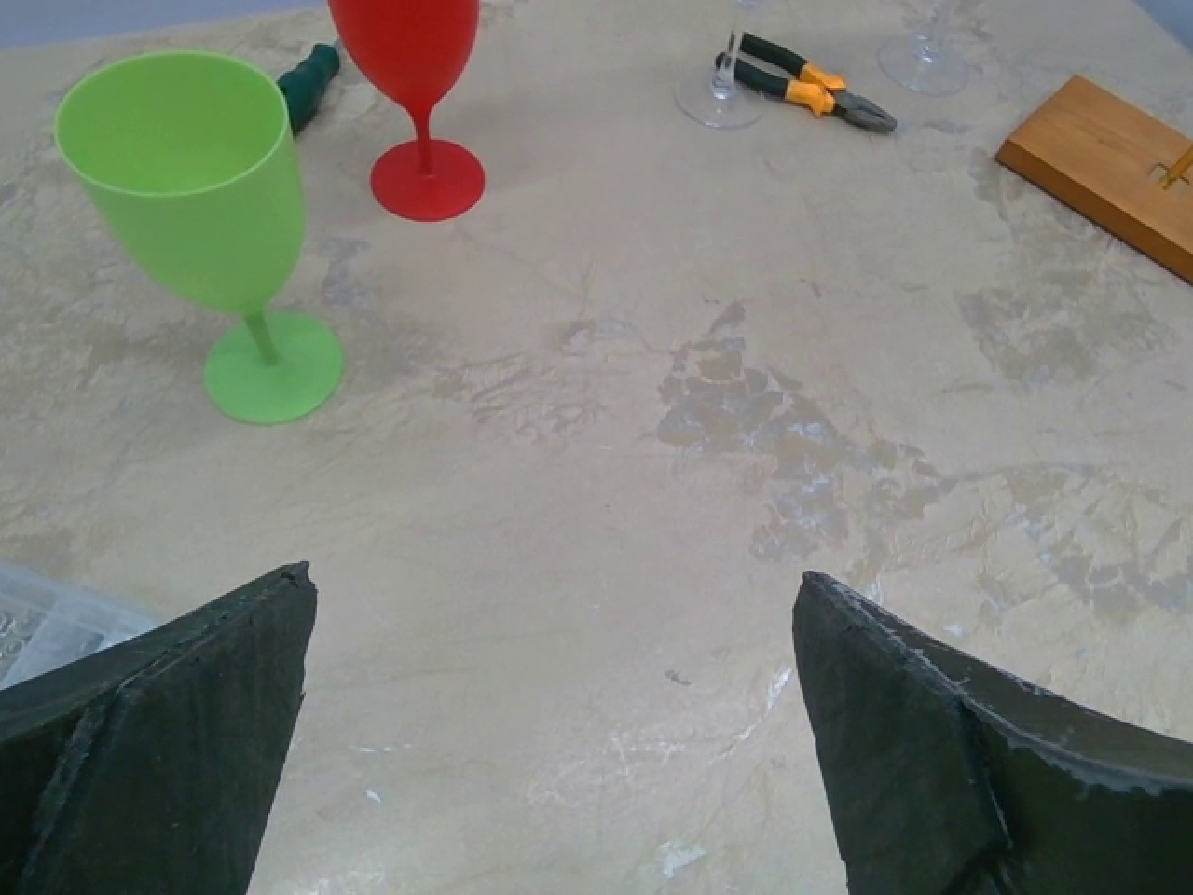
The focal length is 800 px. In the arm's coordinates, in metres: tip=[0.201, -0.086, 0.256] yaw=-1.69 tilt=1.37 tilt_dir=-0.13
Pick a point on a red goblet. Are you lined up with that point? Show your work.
Red goblet: at (407, 38)
Going straight down, the gripper lands at: (528, 781)
Error right in the image ≈ -0.079 m
Error up in the image ≈ 0.331 m
Image right, in the arm's axes = (cos(yaw), sin(yaw)) = (cos(-1.69), sin(-1.69)) = (-0.119, -0.993)
Image up, in the arm's axes = (-sin(yaw), cos(yaw)) = (0.993, -0.119)
Move = error right × image right + error up × image up = -0.079 × (-0.119, -0.993) + 0.331 × (0.993, -0.119) = (0.338, 0.039) m
New position = tip + move = (0.201, -0.086) + (0.338, 0.039) = (0.539, -0.047) m
Length of the move = √(0.338² + 0.039²) = 0.340 m
Lined up (within 0.02 m)? 0.340 ≥ 0.02, so no
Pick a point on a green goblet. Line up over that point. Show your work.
Green goblet: at (176, 144)
Going straight down, the gripper lands at: (528, 781)
Error right in the image ≈ -0.166 m
Error up in the image ≈ 0.236 m
Image right, in the arm's axes = (cos(yaw), sin(yaw)) = (cos(-1.69), sin(-1.69)) = (-0.119, -0.993)
Image up, in the arm's axes = (-sin(yaw), cos(yaw)) = (0.993, -0.119)
Move = error right × image right + error up × image up = -0.166 × (-0.119, -0.993) + 0.236 × (0.993, -0.119) = (0.254, 0.137) m
New position = tip + move = (0.201, -0.086) + (0.254, 0.137) = (0.455, 0.051) m
Length of the move = √(0.254² + 0.137²) = 0.289 m
Lined up to begin with (within 0.02 m)? 0.289 ≥ 0.02, so no
